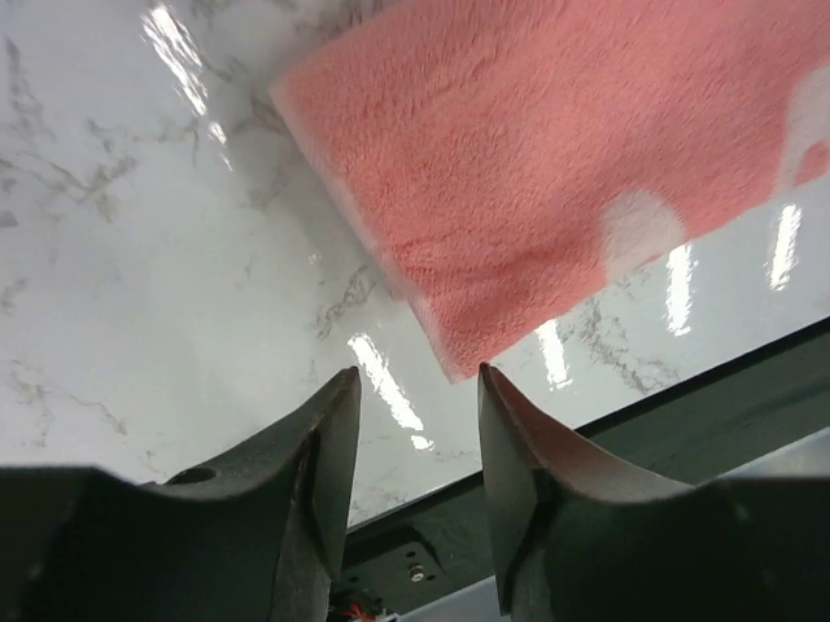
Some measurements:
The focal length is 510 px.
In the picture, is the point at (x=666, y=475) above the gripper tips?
no
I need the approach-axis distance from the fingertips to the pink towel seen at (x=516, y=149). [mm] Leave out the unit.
60
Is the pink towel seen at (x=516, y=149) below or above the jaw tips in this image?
above
